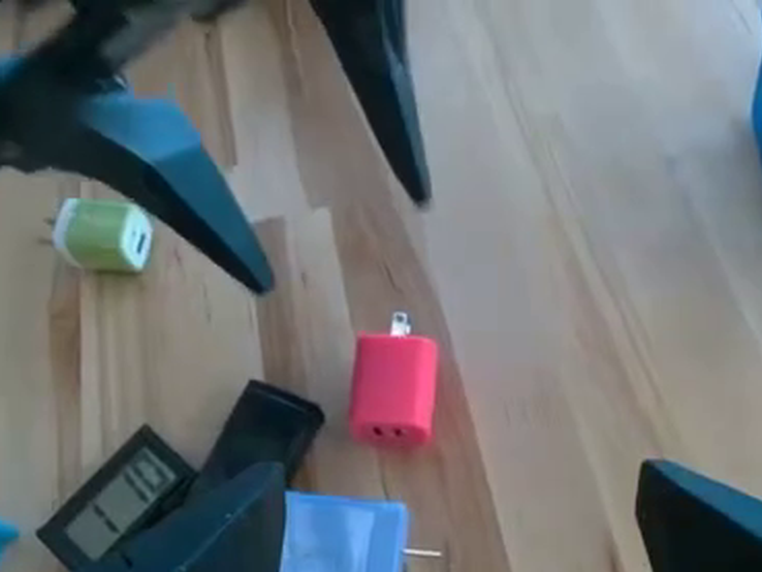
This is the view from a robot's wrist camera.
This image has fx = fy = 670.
Which side of the fingers is the red plug block on, and how far over (mm)?
Answer: left by 18
how far do I still have to push forward to be even with the red plug block
(in mm) Digits only.
Answer: 155
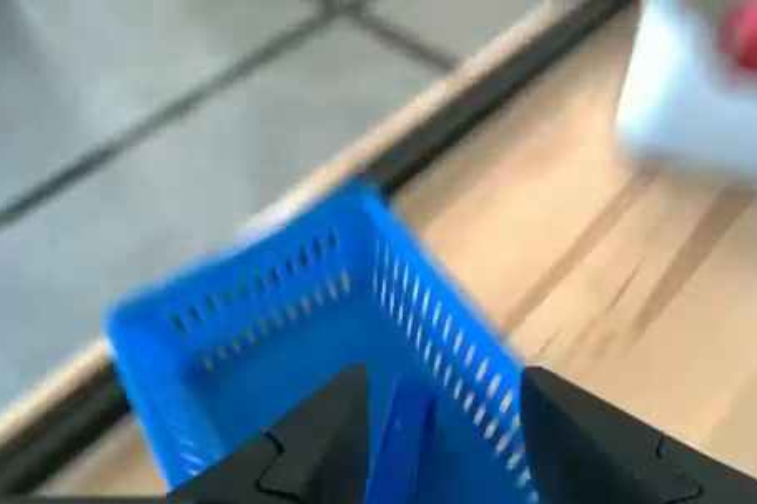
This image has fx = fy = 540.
Which side of the fingers is the blue tray at (328, 356) on, and how far over (mm)?
Answer: left by 43
how far do I still have to push forward to be even with the blue tray at (328, 356)
(in mm) Digits only.
Answer: 139
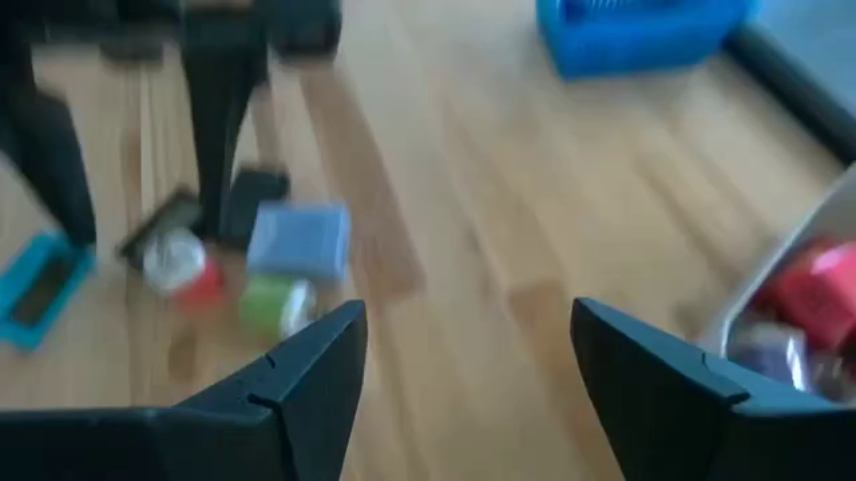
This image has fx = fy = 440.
Which side of the fingers is the blue-grey block at (297, 241) on, and how far over (mm)?
Answer: left by 96
how far do I still have to push forward to be even with the blue-grey block at (297, 241)
(in mm) Digits only.
Answer: 153
